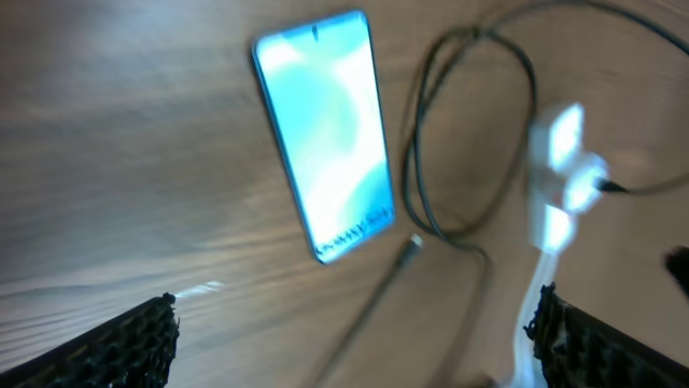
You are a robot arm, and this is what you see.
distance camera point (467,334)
Looking through the camera, point (467,334) is about 470 mm away.
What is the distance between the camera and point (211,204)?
The image puts point (211,204) at a depth of 200 mm.
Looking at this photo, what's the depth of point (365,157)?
The camera's distance to point (365,157) comes out to 241 mm.
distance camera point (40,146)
The distance from the camera to point (40,146) is 147 mm.
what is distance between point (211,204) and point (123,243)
From point (211,204) to point (123,243) it is 48 mm.
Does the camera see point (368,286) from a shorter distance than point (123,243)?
No
